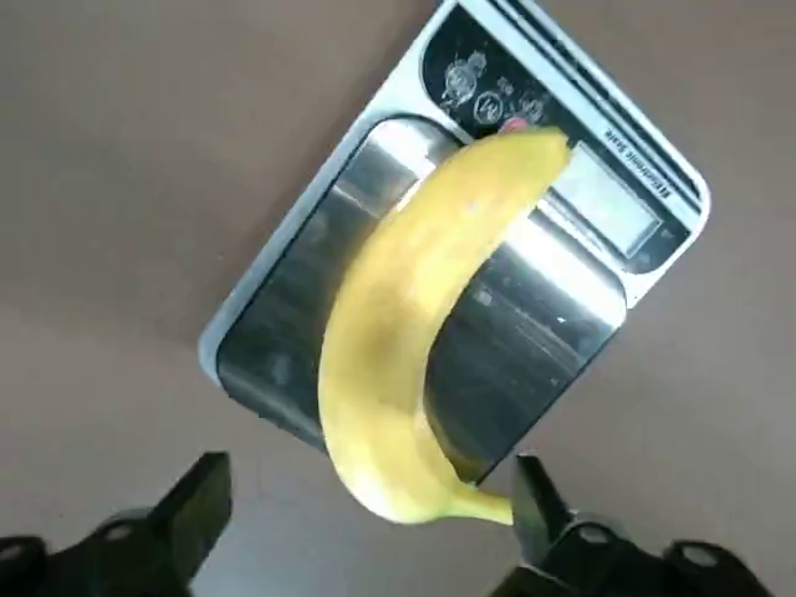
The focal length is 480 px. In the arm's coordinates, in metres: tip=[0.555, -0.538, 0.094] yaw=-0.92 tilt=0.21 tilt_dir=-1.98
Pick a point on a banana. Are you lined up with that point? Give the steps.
Banana: at (393, 325)
Where the gripper would land: (371, 413)
Offset right in the picture ≈ 0.009 m
Offset up in the picture ≈ 0.035 m
Picture right, in the arm's axes = (cos(yaw), sin(yaw)) = (cos(-0.92), sin(-0.92)) = (0.606, -0.796)
Picture up, in the arm's axes = (-sin(yaw), cos(yaw)) = (0.796, 0.606)
Move = offset right × picture right + offset up × picture up = 0.009 × (0.606, -0.796) + 0.035 × (0.796, 0.606) = (0.033, 0.014) m
Target = tip + move = (0.555, -0.538) + (0.033, 0.014) = (0.588, -0.524) m
Length of the move = √(0.033² + 0.014²) = 0.036 m
Lined up (within 0.02 m)? 0.036 ≥ 0.02, so no
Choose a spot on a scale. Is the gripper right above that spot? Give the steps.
Scale: at (284, 330)
Where the gripper would land: (371, 413)
Offset right in the picture ≈ -0.037 m
Offset up in the picture ≈ 0.021 m
Picture right, in the arm's axes = (cos(yaw), sin(yaw)) = (cos(-0.92), sin(-0.92)) = (0.606, -0.796)
Picture up, in the arm's axes = (-sin(yaw), cos(yaw)) = (0.796, 0.606)
Move = offset right × picture right + offset up × picture up = -0.037 × (0.606, -0.796) + 0.021 × (0.796, 0.606) = (-0.006, 0.042) m
Target = tip + move = (0.555, -0.538) + (-0.006, 0.042) = (0.549, -0.496) m
Length of the move = √((-0.006)² + 0.042²) = 0.042 m
Lined up (within 0.02 m)? 0.042 ≥ 0.02, so no
